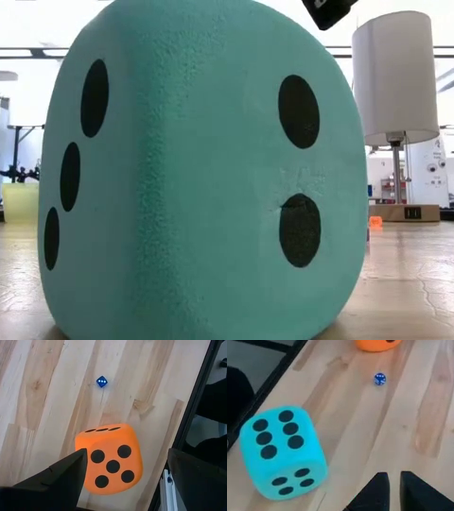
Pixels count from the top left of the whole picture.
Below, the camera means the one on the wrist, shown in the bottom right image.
the spot at pixel (240, 489) camera distance - 36.1 centimeters
distance between the spot at pixel (313, 370) and the spot at pixel (240, 489) - 22.3 centimeters
closer: the spot at pixel (304, 373) or the spot at pixel (418, 413) - the spot at pixel (418, 413)
nearer item, the spot at pixel (429, 434) vs the spot at pixel (241, 355) - the spot at pixel (429, 434)
the spot at pixel (313, 370) distance to camera - 47.8 centimeters
the spot at pixel (452, 385) camera range - 42.7 centimeters
